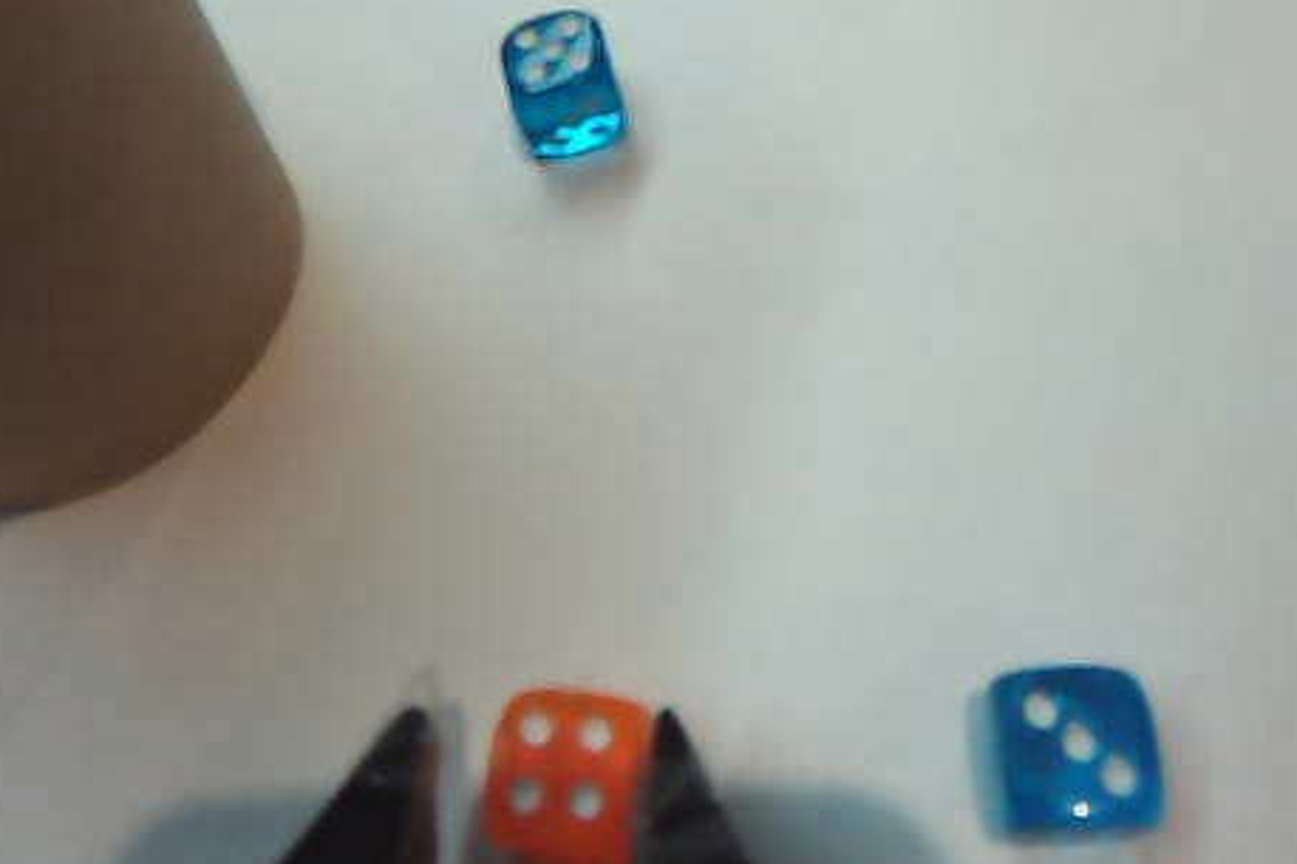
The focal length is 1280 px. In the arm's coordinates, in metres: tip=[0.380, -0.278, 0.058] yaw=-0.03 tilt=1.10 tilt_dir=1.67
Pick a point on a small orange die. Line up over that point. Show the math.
Small orange die: at (564, 774)
Going straight down, the gripper lands at: (559, 778)
Gap right in the picture ≈ 0.001 m
Gap up in the picture ≈ 0.000 m
Picture right, in the arm's axes = (cos(yaw), sin(yaw)) = (cos(-0.03), sin(-0.03)) = (1.000, -0.030)
Picture up, in the arm's axes = (-sin(yaw), cos(yaw)) = (0.030, 1.000)
Move = gap right × picture right + gap up × picture up = 0.001 × (1.000, -0.030) + 0.000 × (0.030, 1.000) = (0.001, 0.000) m
Target = tip + move = (0.380, -0.278) + (0.001, 0.000) = (0.381, -0.278) m
Distance to move = √(0.001² + 0.000²) = 0.001 m
Already lined up (within 0.02 m)? 0.001 < 0.02, so yes
